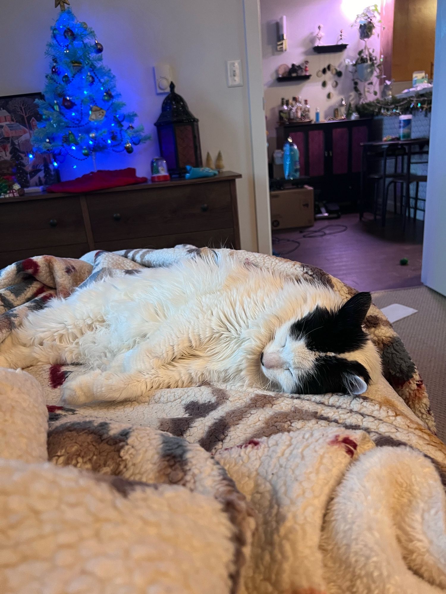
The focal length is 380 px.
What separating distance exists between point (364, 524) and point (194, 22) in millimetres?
3127

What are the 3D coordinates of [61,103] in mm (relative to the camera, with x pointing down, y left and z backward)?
(-1219, 1012, -2402)

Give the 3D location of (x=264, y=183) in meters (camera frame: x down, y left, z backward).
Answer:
(-0.88, -0.32, -2.97)

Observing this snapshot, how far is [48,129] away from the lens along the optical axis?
96.1 inches

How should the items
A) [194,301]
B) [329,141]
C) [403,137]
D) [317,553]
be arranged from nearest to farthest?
[317,553] < [194,301] < [403,137] < [329,141]

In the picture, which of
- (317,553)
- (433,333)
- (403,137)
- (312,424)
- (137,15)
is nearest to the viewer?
(317,553)

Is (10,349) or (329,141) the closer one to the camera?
(10,349)

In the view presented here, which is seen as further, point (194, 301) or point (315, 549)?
point (194, 301)

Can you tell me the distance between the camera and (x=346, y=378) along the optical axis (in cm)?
89

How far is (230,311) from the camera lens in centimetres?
111

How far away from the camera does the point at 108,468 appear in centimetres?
50

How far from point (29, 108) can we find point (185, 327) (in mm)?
2472

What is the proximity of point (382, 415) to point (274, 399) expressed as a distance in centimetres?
22

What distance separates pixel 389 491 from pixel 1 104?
10.6ft

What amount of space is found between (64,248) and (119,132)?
885 millimetres

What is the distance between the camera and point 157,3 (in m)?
2.62

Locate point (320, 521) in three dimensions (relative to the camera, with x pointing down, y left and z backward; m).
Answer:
(0.27, -0.12, -0.45)

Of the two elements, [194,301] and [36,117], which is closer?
[194,301]

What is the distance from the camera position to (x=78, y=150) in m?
2.68

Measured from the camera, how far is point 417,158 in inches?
190

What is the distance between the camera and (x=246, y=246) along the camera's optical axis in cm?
313

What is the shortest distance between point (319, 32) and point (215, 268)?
5829 mm

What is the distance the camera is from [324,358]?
924mm
